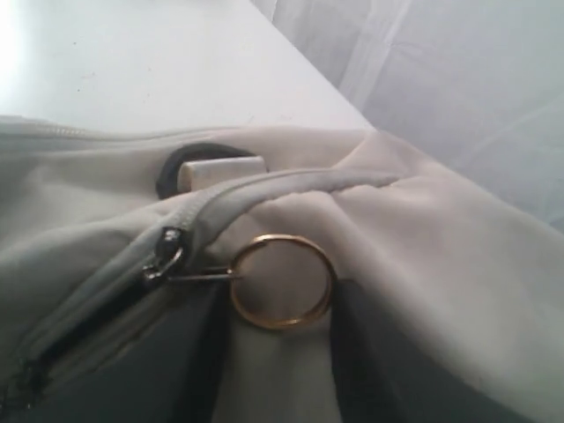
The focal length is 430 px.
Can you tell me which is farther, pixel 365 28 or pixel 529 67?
pixel 365 28

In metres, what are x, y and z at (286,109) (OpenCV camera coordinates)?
(0.006, -0.098, 0.519)

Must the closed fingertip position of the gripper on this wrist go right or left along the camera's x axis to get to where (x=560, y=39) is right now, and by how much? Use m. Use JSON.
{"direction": "right", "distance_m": 0.264}

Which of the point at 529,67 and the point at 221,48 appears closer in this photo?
the point at 529,67

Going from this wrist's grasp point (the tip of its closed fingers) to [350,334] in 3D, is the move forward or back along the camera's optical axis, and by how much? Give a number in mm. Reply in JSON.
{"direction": "back", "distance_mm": 35}

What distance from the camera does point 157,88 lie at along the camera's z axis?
489 millimetres

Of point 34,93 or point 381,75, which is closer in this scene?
point 34,93

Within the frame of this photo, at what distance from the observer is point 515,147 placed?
18.68 inches

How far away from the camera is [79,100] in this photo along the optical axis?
44.5 cm

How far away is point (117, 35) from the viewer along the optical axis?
552 millimetres

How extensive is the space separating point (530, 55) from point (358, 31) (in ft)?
0.789

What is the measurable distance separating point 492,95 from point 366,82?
0.185m

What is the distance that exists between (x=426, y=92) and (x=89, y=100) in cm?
39.3

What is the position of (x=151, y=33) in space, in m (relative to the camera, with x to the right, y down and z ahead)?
(-0.172, -0.210, 0.577)

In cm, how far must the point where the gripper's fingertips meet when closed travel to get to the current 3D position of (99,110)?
38.4

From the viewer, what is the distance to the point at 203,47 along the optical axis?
1.918 feet

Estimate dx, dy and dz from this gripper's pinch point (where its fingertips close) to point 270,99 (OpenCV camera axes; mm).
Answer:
(-12, -145, 408)

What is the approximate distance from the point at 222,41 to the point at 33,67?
0.799 ft

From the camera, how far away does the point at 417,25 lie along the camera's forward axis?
53.5 cm

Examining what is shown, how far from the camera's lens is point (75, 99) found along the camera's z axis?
443 millimetres

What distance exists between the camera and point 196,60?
554mm

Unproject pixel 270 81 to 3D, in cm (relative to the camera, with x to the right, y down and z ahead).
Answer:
(-1.3, -14.2, 56.0)

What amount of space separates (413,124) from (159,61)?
0.334 metres

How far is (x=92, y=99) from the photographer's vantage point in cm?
45.1

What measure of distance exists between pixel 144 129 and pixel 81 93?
84mm
